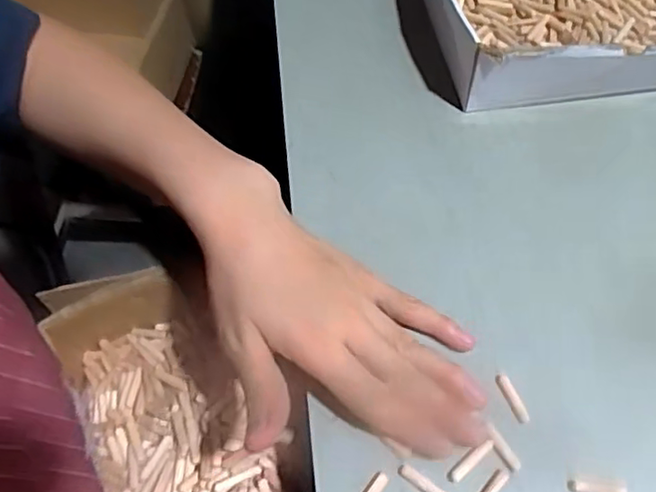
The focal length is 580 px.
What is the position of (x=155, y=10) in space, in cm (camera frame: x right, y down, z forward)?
(-23.5, -33.2, 85.0)

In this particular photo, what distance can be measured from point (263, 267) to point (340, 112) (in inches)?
6.72

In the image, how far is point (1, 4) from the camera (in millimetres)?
381

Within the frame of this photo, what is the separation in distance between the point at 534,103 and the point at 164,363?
0.34 meters

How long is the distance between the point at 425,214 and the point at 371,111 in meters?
0.10

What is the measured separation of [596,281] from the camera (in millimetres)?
373

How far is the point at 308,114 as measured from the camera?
44.1 centimetres

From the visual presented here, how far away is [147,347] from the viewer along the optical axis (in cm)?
46.9

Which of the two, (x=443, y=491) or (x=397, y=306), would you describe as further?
(x=397, y=306)

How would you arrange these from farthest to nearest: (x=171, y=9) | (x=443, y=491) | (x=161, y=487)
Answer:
(x=171, y=9) > (x=161, y=487) > (x=443, y=491)

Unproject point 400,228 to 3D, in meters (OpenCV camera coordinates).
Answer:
(0.054, -0.013, 0.413)

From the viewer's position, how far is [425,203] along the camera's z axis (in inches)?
16.40

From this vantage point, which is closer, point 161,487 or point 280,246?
point 280,246

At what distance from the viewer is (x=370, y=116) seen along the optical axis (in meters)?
0.45

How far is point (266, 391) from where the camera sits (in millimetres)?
303

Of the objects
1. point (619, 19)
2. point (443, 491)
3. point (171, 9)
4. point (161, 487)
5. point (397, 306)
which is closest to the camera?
point (443, 491)

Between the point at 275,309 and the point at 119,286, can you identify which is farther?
the point at 119,286

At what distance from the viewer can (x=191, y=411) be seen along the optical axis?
413mm

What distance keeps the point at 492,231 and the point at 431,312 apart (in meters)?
0.09

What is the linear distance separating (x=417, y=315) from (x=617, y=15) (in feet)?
1.02

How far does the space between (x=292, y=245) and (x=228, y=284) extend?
0.04 meters

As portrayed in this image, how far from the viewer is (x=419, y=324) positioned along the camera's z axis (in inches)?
13.66

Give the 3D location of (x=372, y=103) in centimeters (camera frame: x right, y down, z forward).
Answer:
(3.6, -11.2, 45.0)
